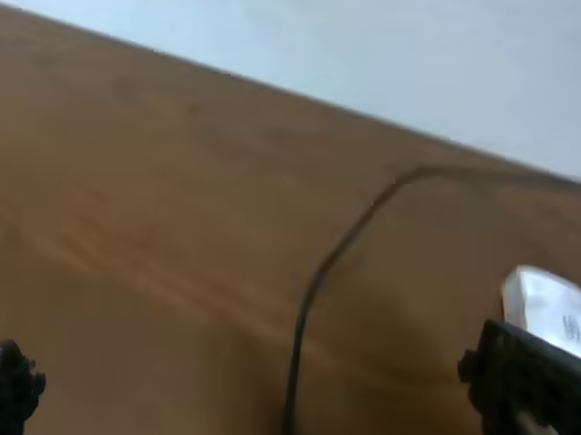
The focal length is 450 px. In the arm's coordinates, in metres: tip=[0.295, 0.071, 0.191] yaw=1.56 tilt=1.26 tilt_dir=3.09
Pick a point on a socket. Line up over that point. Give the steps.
Socket: at (558, 313)
Spot straight below the gripper: below the image
Offset right in the image ≈ 0.237 m
Offset up in the image ≈ 0.129 m
Image right, in the arm's axes = (cos(yaw), sin(yaw)) = (cos(1.56), sin(1.56)) = (0.011, 1.000)
Image up, in the arm's axes = (-sin(yaw), cos(yaw)) = (-1.000, 0.011)
Move = offset right × image right + offset up × image up = 0.237 × (0.011, 1.000) + 0.129 × (-1.000, 0.011) = (-0.126, 0.238) m
Target = tip + move = (0.295, 0.071) + (-0.126, 0.238) = (0.169, 0.309) m
Length of the move = √((-0.126)² + 0.238²) = 0.269 m
Lined up to begin with (within 0.02 m)? 0.269 ≥ 0.02, so no
